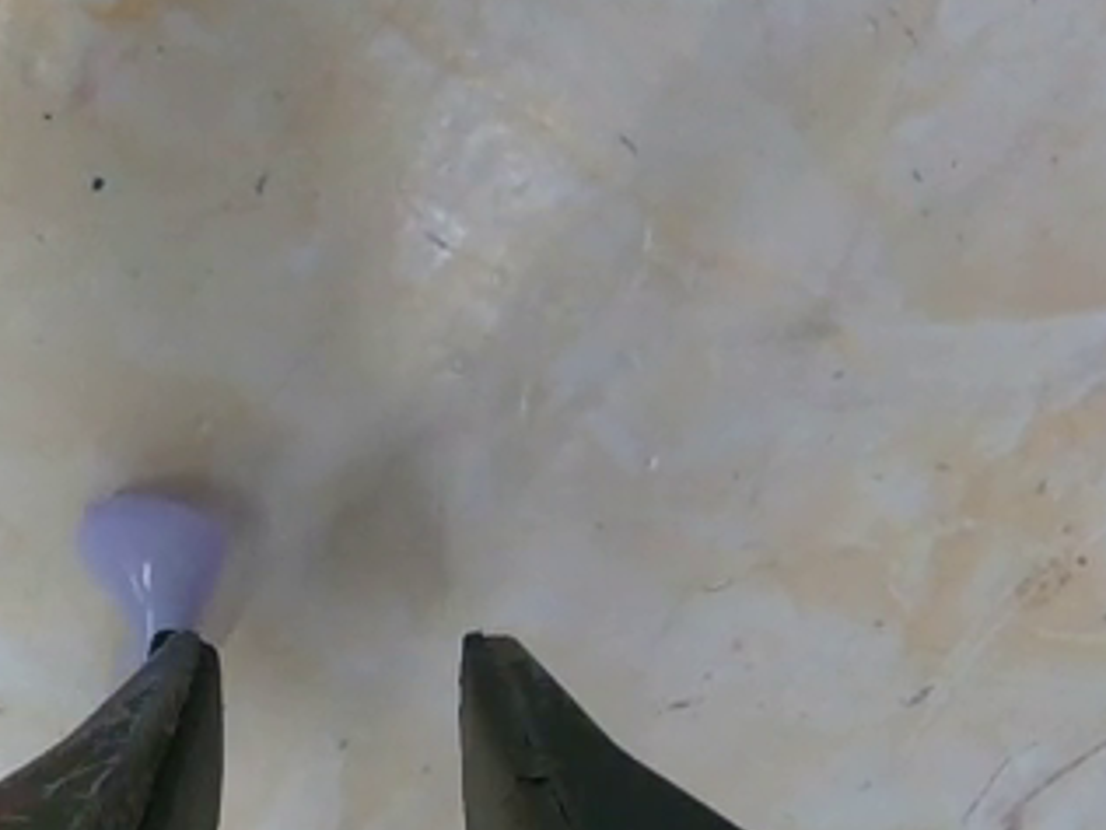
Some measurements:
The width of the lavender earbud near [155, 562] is 16 mm.
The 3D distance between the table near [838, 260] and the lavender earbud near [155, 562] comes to 85 mm.
